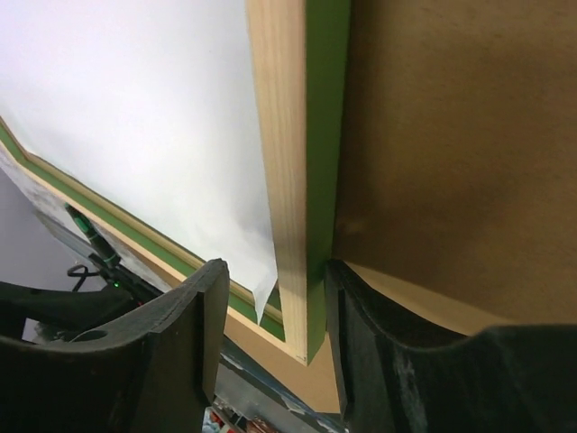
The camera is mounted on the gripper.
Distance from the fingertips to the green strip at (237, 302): 8.9 cm.
